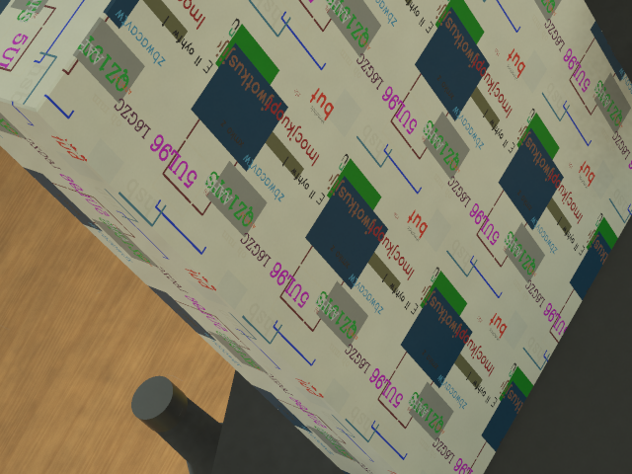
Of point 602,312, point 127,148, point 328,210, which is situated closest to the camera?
point 127,148

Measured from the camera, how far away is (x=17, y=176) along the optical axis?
283.8 cm

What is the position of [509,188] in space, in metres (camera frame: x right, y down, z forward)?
(0.077, -0.020, 0.688)

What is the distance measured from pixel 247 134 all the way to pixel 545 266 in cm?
19.5

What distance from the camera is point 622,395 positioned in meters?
0.712

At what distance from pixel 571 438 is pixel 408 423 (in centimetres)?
7.9

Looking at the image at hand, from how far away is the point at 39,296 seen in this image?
2650 mm

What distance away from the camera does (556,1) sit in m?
0.681

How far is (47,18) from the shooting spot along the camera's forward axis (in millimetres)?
528

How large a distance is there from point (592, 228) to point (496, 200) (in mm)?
74

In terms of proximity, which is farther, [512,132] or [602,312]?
[602,312]

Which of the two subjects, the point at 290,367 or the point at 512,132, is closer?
the point at 290,367

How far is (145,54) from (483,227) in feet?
0.652

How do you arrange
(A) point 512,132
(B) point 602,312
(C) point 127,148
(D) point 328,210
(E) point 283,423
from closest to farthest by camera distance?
(C) point 127,148
(D) point 328,210
(A) point 512,132
(B) point 602,312
(E) point 283,423

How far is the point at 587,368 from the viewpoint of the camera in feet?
2.388

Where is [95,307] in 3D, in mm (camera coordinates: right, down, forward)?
(-331, 106, 2575)

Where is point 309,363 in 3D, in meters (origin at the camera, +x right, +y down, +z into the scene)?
(-0.002, 0.046, 0.624)

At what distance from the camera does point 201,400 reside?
237.0cm

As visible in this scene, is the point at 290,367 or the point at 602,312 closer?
the point at 290,367

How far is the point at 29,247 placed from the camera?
272.5 cm

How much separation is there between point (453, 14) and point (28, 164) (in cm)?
17.1

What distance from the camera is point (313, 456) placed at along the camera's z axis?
0.773m

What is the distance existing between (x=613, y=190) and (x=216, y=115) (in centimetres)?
24.6
